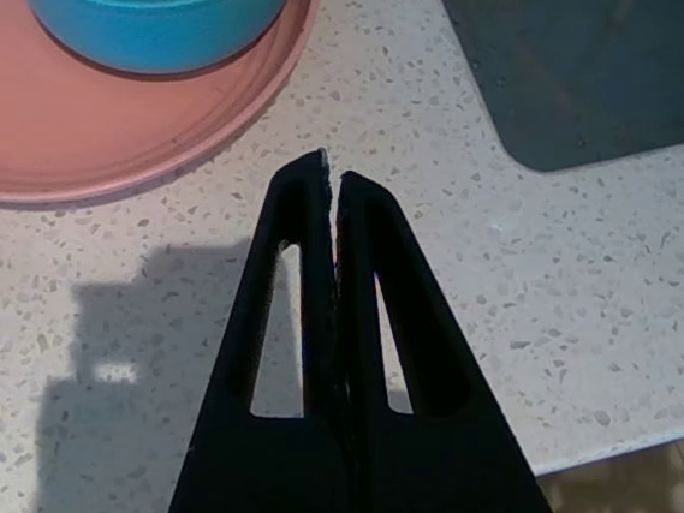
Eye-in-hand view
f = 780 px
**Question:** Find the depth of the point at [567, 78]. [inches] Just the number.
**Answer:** 23.5

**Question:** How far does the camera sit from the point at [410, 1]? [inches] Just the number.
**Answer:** 12.8

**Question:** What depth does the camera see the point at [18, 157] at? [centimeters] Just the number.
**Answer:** 27.2

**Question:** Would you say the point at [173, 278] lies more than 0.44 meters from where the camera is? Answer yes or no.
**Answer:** no

